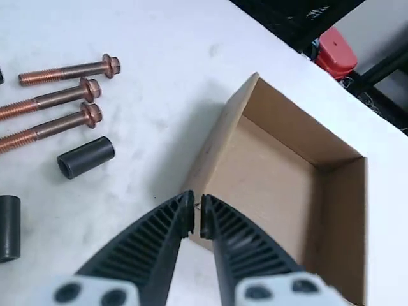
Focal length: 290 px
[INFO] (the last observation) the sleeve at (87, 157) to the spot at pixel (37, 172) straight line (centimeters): 3.7
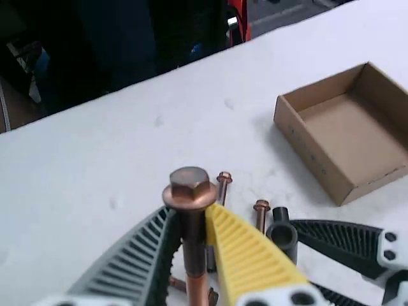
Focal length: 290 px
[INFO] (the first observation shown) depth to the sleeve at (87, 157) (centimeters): 22.2
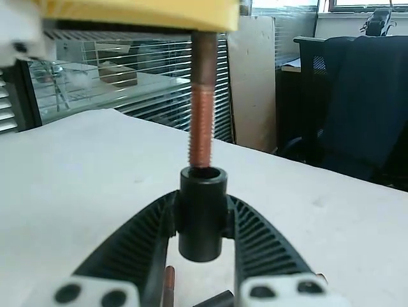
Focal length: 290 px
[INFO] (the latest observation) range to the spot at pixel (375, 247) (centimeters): 33.0
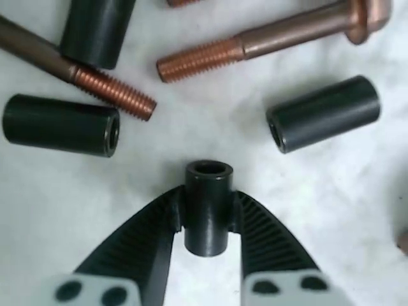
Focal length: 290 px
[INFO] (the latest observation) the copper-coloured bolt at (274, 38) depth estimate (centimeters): 11.1
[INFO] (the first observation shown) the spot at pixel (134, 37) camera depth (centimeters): 32.1
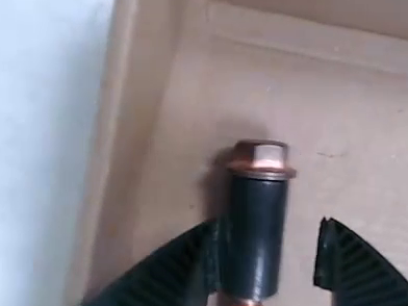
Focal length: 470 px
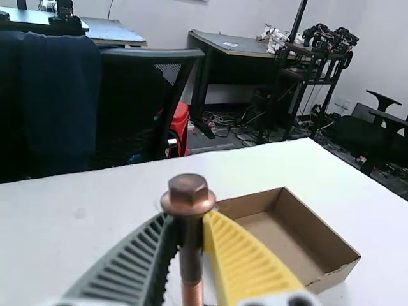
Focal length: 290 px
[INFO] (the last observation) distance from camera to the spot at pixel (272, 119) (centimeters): 259.4
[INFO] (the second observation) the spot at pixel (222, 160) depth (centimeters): 40.9
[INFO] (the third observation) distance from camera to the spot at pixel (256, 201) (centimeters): 41.2
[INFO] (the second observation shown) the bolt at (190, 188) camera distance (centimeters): 10.9
